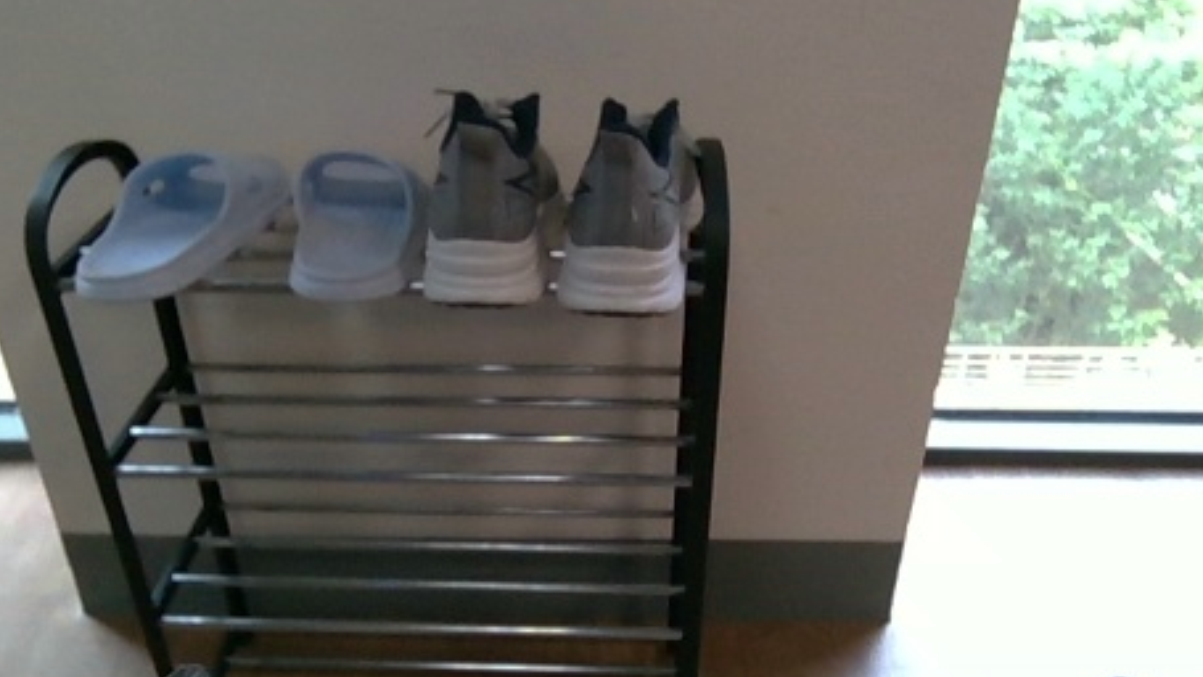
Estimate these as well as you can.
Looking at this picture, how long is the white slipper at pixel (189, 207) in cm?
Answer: 16.2 centimetres
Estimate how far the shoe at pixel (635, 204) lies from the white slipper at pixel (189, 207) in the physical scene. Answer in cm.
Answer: 31.8 centimetres
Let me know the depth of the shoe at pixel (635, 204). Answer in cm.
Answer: 68.6 centimetres
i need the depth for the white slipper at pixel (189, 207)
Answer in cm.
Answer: 74.2 centimetres
